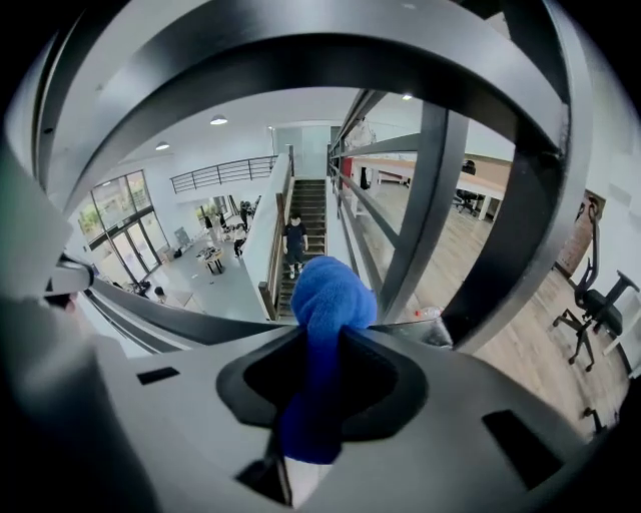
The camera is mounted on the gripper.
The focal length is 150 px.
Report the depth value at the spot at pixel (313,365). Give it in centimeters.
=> Around 10.7 centimeters.
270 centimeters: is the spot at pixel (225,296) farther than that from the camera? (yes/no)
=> Yes.
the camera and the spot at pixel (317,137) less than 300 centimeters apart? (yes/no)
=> No.
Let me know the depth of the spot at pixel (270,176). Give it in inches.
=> 140.1 inches, roughly.
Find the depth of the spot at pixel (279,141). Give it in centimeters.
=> Looks like 598.3 centimeters.
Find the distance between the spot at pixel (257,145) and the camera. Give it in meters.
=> I'd estimate 4.925 meters.
